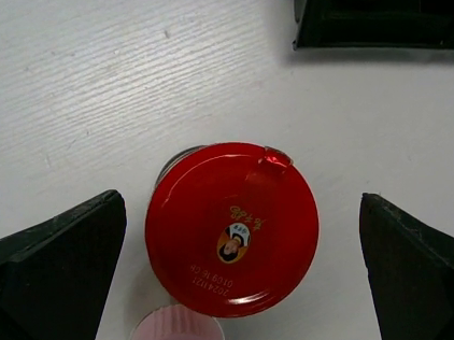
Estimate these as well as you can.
Give your best guess for how wide the red-lid jar is. Tell me briefly.
Roughly 6.4 cm.
what is distance of the red-lid jar to the camera
Tell me briefly.
Somewhere near 15.3 cm.
